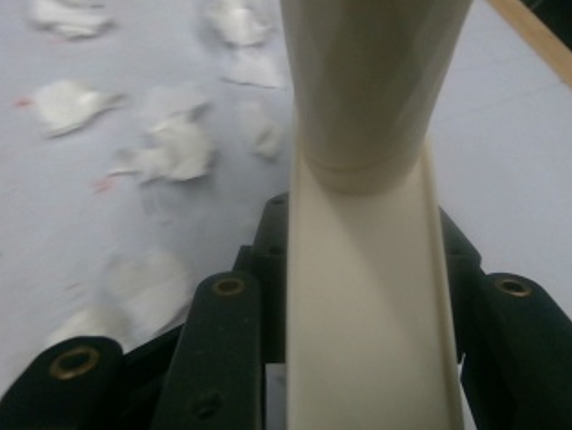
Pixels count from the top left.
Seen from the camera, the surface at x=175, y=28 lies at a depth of 0.187 m.
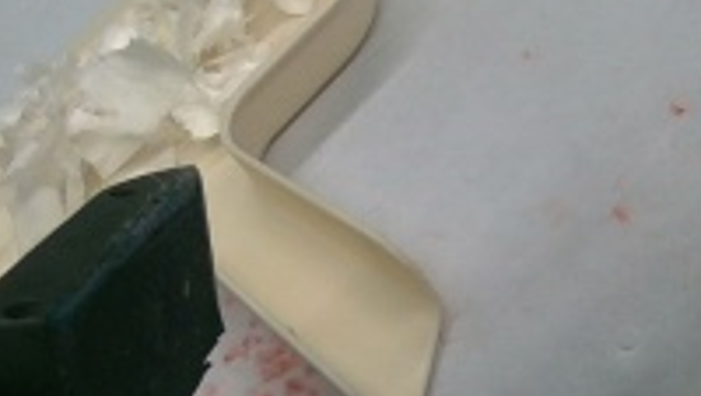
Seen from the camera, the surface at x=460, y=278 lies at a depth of 0.160 m.
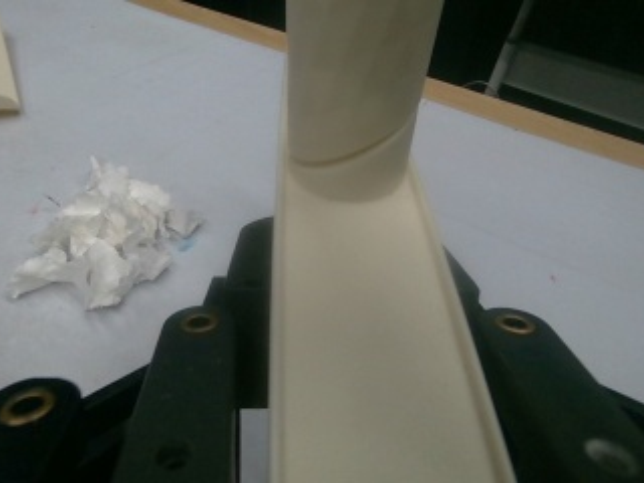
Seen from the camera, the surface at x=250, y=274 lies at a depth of 0.087 m.
